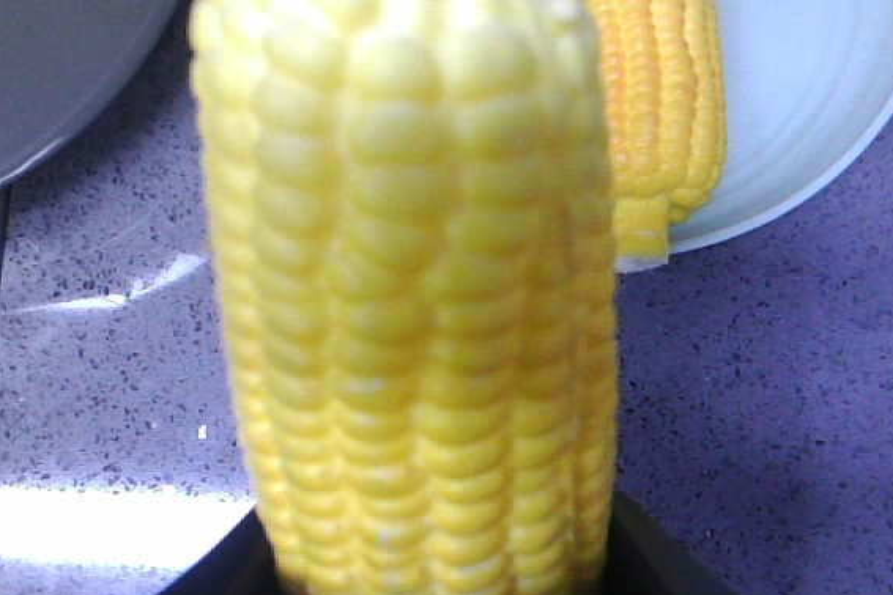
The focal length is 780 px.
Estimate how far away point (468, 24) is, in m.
0.06
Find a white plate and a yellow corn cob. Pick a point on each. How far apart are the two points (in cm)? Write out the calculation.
White plate: at (819, 71), depth: about 24.4 cm
Yellow corn cob: at (407, 150), depth: about 6.5 cm
Offset in the image plane: about 13.7 cm
Depth offset = 24.4 - 6.5 = 17.9 cm
Total distance = sqrt(offset in the image plane^2 + depth offset^2) = sqrt(13.7^2 + 17.9^2) = 22.5 cm
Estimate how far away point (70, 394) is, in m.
0.24
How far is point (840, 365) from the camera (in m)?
0.24
